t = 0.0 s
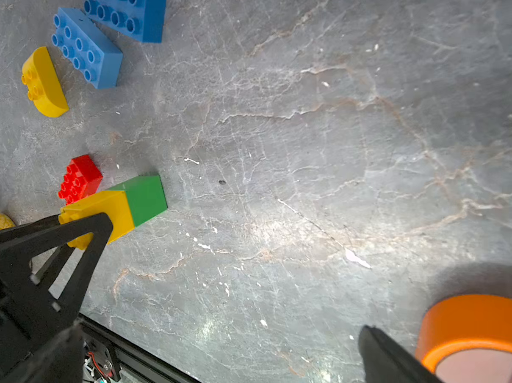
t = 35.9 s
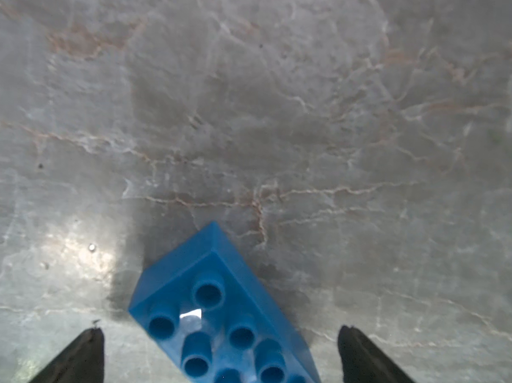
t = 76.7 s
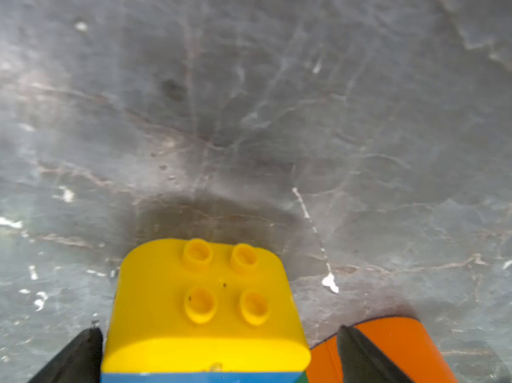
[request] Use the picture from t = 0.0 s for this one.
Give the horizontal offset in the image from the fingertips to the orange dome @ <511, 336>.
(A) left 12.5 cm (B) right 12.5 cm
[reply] B
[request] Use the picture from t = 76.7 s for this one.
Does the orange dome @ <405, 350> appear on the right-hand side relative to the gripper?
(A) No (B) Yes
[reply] B
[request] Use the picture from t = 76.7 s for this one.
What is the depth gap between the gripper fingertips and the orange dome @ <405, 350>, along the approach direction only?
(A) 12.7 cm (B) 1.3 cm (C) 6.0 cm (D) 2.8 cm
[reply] D
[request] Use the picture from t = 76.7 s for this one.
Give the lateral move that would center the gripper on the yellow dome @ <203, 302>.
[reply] left 0.6 cm
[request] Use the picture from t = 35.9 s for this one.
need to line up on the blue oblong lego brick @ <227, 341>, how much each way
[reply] right 0.1 cm, up 1.2 cm
